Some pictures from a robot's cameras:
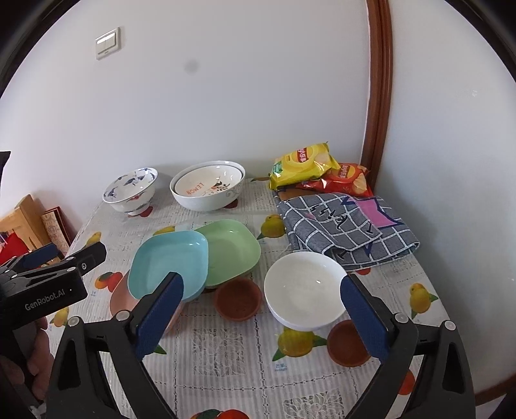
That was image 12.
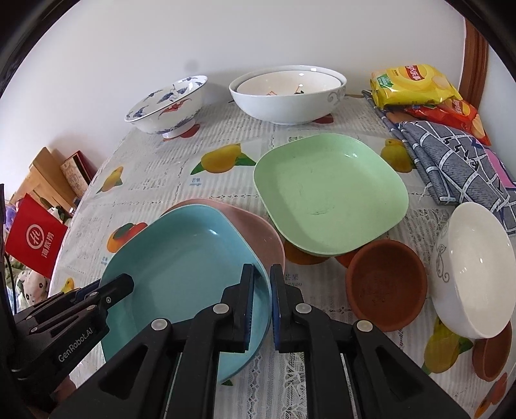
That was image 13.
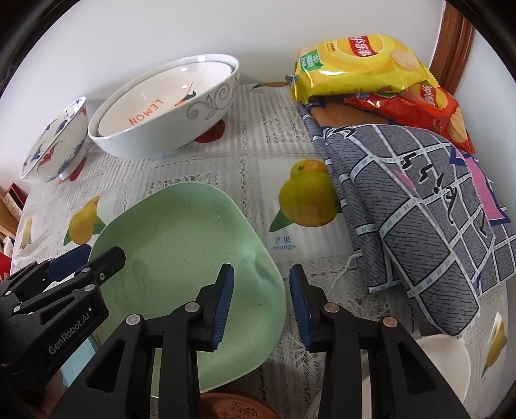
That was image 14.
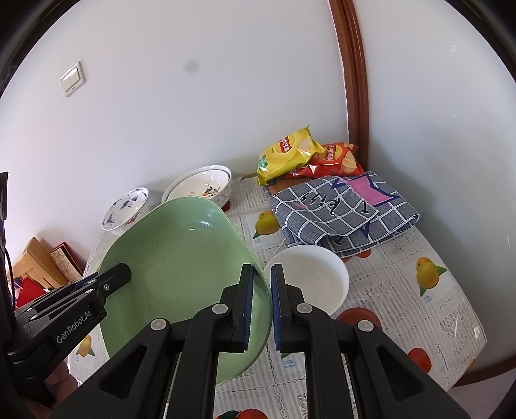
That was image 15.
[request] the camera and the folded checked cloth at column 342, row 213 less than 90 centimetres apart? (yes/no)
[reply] yes
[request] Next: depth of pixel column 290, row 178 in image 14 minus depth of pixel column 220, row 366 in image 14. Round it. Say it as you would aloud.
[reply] seven centimetres
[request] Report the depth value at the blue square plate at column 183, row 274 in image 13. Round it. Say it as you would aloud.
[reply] fifteen centimetres
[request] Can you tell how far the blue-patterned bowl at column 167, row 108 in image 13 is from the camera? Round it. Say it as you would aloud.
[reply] twenty-five centimetres
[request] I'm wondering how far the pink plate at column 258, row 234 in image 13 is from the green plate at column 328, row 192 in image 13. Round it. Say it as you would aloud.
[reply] ten centimetres
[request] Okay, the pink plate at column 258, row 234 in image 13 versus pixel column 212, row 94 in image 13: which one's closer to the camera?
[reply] the pink plate at column 258, row 234 in image 13
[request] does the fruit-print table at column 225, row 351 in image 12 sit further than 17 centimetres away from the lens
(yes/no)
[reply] yes
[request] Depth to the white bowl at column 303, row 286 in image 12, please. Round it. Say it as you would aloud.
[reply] twenty-nine centimetres
